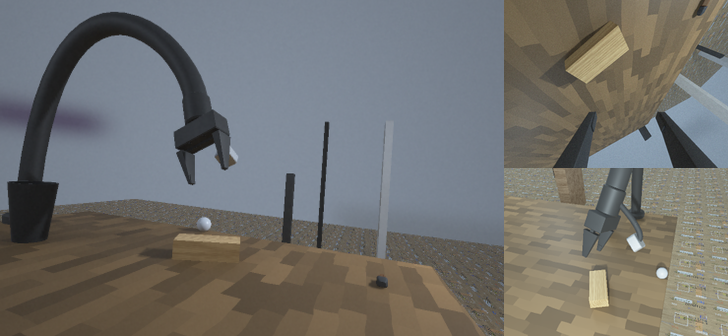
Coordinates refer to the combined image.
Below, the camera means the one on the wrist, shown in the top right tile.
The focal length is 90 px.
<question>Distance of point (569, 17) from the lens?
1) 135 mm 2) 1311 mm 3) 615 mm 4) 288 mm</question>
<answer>1) 135 mm</answer>
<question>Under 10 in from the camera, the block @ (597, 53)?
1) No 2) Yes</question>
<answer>2) Yes</answer>
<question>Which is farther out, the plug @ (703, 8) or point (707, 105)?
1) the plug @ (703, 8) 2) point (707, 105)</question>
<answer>2) point (707, 105)</answer>
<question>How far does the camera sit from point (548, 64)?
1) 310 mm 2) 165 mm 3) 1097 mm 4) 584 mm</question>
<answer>2) 165 mm</answer>
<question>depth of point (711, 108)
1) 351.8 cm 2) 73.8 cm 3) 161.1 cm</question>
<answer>3) 161.1 cm</answer>
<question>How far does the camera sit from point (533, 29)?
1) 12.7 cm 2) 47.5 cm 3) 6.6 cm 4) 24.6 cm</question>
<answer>1) 12.7 cm</answer>
